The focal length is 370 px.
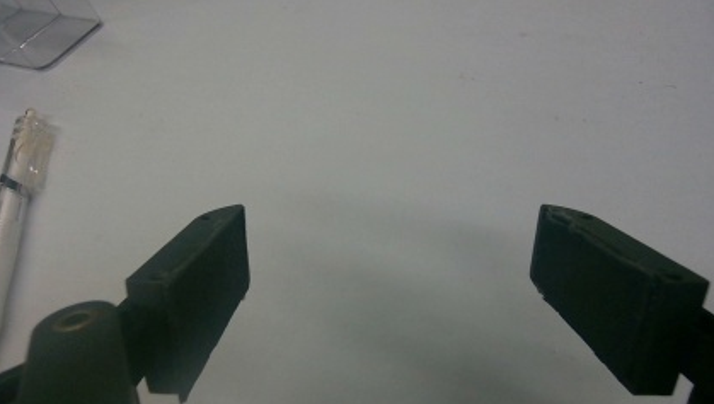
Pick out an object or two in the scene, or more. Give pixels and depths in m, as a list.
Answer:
- pen (16, 195): 0.179 m

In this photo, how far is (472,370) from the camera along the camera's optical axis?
119mm

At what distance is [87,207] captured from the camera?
6.91 inches

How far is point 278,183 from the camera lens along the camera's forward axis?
172 mm

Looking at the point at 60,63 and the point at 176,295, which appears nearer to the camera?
the point at 176,295

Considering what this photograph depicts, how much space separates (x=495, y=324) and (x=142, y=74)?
0.816 feet

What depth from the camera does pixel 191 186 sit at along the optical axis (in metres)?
0.176

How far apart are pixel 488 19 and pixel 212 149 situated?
183mm

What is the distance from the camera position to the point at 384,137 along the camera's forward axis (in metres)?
0.182

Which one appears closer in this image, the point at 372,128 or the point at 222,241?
the point at 222,241

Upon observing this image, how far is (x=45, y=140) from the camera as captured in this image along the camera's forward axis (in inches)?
8.05

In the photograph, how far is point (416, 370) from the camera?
0.394 feet

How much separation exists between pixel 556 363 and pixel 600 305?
0.055 m

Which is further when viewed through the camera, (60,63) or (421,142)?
(60,63)

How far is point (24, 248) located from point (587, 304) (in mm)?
216

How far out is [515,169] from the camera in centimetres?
16.2

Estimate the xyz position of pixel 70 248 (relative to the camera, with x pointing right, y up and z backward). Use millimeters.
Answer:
(-127, -20, -162)

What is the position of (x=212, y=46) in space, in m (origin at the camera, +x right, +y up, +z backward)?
(-0.097, 0.104, -0.247)
